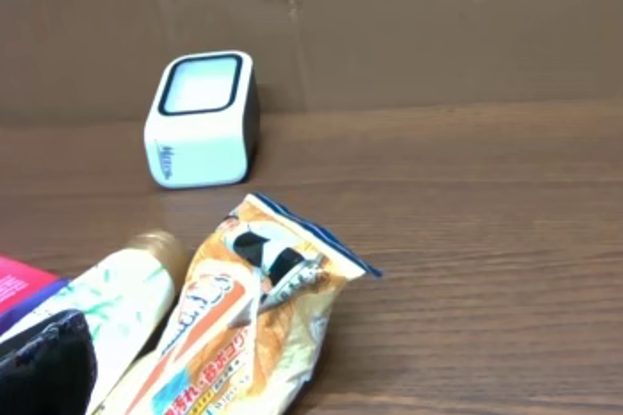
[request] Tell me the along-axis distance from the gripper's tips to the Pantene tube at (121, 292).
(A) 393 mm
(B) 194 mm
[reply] (B)
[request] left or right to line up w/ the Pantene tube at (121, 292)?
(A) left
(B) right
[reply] (A)
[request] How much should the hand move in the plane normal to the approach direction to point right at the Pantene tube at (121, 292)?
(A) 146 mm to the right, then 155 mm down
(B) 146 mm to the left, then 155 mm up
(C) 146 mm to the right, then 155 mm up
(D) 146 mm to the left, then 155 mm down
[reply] (D)
